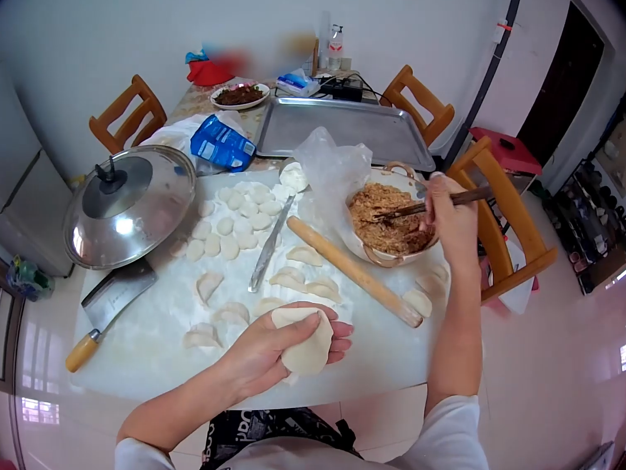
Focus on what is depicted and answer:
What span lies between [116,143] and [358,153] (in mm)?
867

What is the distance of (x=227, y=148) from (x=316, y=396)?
20.76 inches

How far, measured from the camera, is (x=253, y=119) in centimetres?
72.5

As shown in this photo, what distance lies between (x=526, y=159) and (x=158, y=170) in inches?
69.56

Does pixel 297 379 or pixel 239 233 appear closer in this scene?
pixel 297 379

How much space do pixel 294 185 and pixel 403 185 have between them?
0.726 ft

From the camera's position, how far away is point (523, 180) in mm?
1150

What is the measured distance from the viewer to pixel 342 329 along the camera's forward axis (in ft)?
0.797

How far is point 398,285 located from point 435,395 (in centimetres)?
20.1

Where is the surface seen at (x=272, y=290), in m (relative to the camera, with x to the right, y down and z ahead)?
(-0.064, 0.088, 0.398)

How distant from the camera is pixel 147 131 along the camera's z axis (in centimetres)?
97.7

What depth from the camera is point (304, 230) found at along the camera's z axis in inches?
17.55

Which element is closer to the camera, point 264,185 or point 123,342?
point 123,342

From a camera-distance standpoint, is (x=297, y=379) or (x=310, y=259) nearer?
(x=297, y=379)

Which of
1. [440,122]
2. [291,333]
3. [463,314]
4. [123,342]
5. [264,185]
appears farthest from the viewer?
[440,122]

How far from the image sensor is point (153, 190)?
366 millimetres

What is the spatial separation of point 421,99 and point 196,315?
3.314 feet

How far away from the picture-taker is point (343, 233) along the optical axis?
0.383 meters

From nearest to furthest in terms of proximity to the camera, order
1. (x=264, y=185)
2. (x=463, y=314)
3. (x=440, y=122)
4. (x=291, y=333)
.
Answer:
1. (x=291, y=333)
2. (x=463, y=314)
3. (x=264, y=185)
4. (x=440, y=122)

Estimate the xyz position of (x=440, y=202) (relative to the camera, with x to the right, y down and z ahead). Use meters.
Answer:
(0.148, -0.038, 0.269)

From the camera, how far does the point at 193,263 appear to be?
412mm

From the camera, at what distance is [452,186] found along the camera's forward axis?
0.893 feet

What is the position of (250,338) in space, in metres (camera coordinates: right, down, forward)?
(-0.062, 0.101, 0.233)
